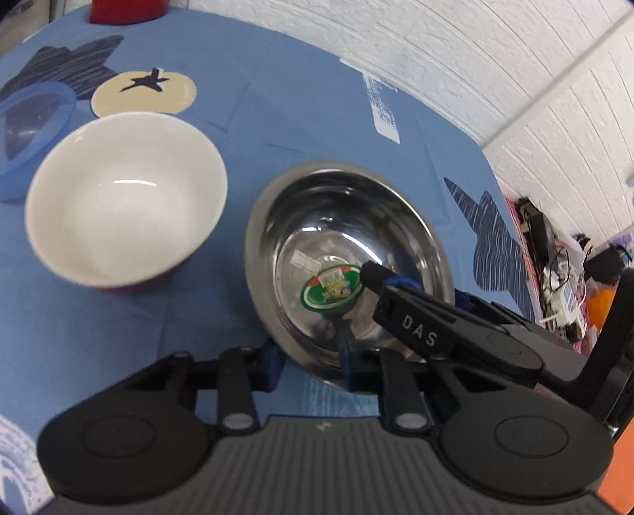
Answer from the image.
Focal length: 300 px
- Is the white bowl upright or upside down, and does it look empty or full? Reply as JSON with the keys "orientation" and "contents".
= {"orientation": "upright", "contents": "empty"}
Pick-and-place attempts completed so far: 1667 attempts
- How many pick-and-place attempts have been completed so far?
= So far, 1667 attempts have been completed.
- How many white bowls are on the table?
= There is one white bowl on the table.
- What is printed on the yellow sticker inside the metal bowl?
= The sticker is mostly green, not yellow.
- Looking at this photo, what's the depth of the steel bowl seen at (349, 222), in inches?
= 8.2
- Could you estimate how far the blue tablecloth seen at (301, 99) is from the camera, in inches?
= 12.1
